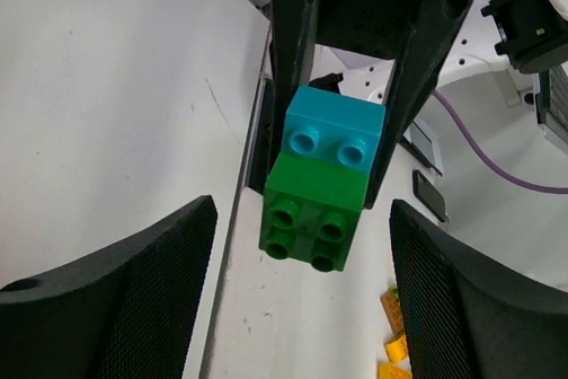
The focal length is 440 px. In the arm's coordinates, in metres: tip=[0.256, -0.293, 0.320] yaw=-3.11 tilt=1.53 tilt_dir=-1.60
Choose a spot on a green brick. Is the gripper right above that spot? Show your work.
Green brick: at (312, 195)
Spot straight below the gripper: (299, 205)
Error right in the picture: about -0.008 m, ignoring height (the point only appears right of the landing spot because of the viewpoint)
Error up in the picture: about -0.005 m, ignoring height (the point only appears above the landing spot because of the viewpoint)
Picture right, in the arm's axes = (cos(yaw), sin(yaw)) = (cos(-3.11), sin(-3.11)) = (-1.000, -0.032)
Picture up, in the arm's axes = (-sin(yaw), cos(yaw)) = (0.032, -1.000)
Move = error right * picture right + error up * picture up = -0.008 * (-1.000, -0.032) + (-0.005) * (0.032, -1.000) = (0.008, 0.005) m
New position = tip + move = (0.256, -0.293) + (0.008, 0.005) = (0.264, -0.288) m
Distance to move = sqrt(0.008^2 + 0.005^2) = 0.009 m
Lined up (within 0.02 m)? 0.009 < 0.02, so yes
